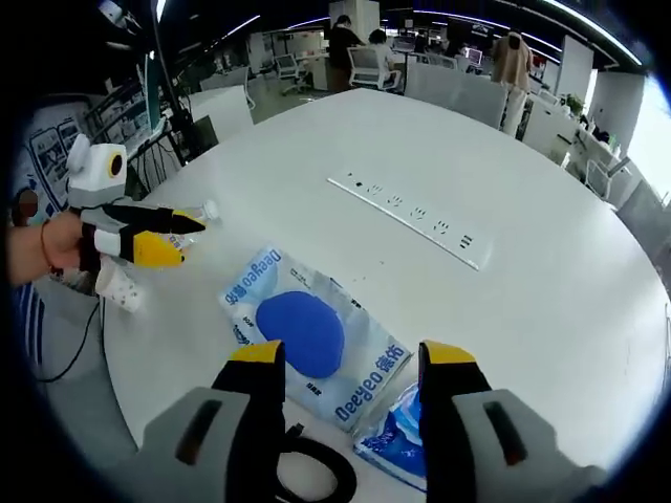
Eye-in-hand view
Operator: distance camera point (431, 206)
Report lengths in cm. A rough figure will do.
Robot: 33 cm, roughly.
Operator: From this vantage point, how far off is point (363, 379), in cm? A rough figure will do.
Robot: The depth is 18 cm.
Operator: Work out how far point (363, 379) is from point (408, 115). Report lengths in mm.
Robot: 695 mm or so.
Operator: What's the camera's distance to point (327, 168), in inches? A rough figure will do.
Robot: 16 in or so.
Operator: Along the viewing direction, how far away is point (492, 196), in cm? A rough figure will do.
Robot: Close to 35 cm.
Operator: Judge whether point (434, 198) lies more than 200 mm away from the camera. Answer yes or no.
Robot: Yes.
